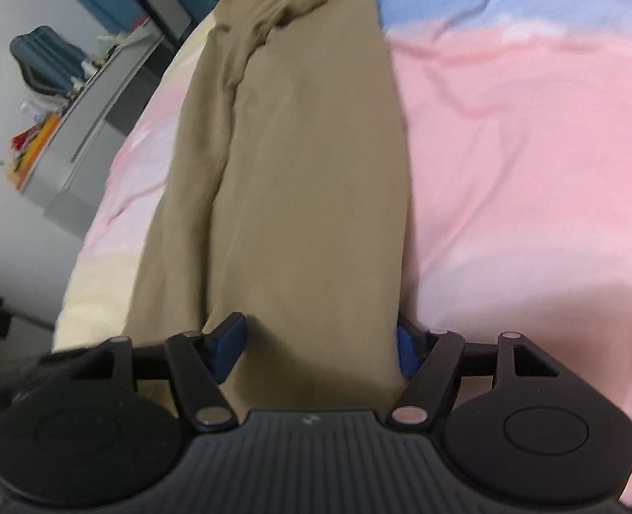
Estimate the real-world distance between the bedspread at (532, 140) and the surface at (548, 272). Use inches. 2.8 inches.
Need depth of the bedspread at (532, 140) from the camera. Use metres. 0.140 metres.
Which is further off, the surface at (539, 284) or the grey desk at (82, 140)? The grey desk at (82, 140).
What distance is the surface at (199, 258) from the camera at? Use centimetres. 20.1 centimetres.
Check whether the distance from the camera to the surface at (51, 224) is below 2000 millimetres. Yes.
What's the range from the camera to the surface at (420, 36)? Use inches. 8.0 inches.
